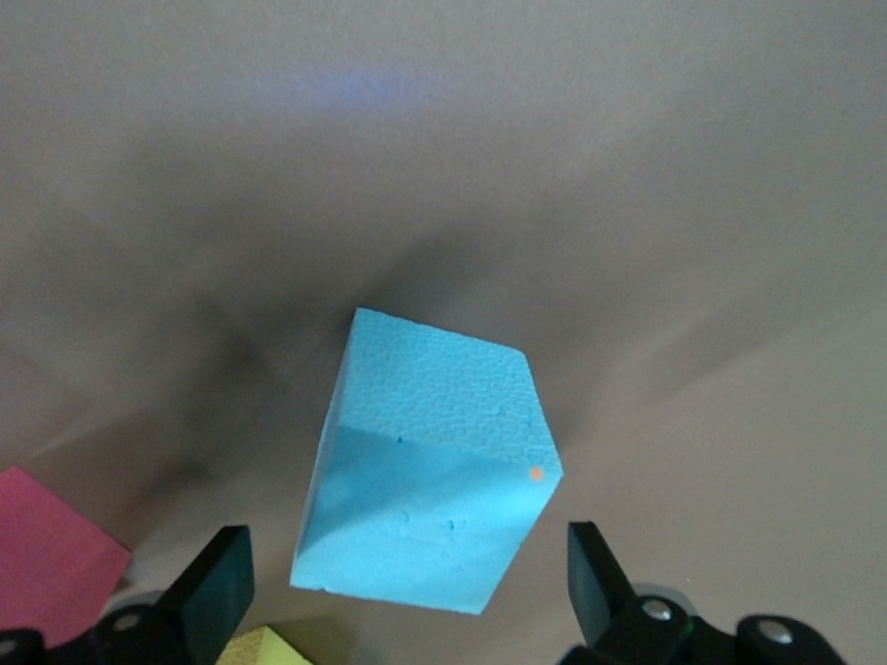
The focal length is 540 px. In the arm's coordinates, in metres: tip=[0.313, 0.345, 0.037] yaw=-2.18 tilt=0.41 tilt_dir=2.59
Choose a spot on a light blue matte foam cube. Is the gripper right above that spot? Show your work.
Light blue matte foam cube: at (438, 471)
Going straight down, the gripper lands at: (411, 529)
Offset right in the image ~ 0.009 m
Offset up in the image ~ 0.040 m
Image right, in the arm's axes = (cos(yaw), sin(yaw)) = (cos(-2.18), sin(-2.18)) = (-0.572, -0.820)
Image up, in the arm's axes = (-sin(yaw), cos(yaw)) = (0.820, -0.572)
Move = offset right * image right + offset up * image up = 0.009 * (-0.572, -0.820) + 0.040 * (0.820, -0.572) = (0.028, -0.030) m
Goal = tip + move = (0.313, 0.345) + (0.028, -0.030) = (0.341, 0.315) m
Distance to move = sqrt(0.028**2 + (-0.030)**2) = 0.041 m
Lined up (within 0.02 m)? 0.041 >= 0.02, so no
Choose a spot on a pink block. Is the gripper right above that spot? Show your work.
Pink block: at (63, 567)
Going straight down, the gripper lands at: (411, 529)
Offset right in the image ~ -0.129 m
Offset up in the image ~ -0.037 m
Image right, in the arm's axes = (cos(yaw), sin(yaw)) = (cos(-2.18), sin(-2.18)) = (-0.572, -0.820)
Image up, in the arm's axes = (-sin(yaw), cos(yaw)) = (0.820, -0.572)
Move = offset right * image right + offset up * image up = -0.129 * (-0.572, -0.820) + (-0.037) * (0.820, -0.572) = (0.043, 0.127) m
Goal = tip + move = (0.313, 0.345) + (0.043, 0.127) = (0.356, 0.472) m
Distance to move = sqrt(0.043**2 + 0.127**2) = 0.134 m
Lined up (within 0.02 m)? 0.134 >= 0.02, so no
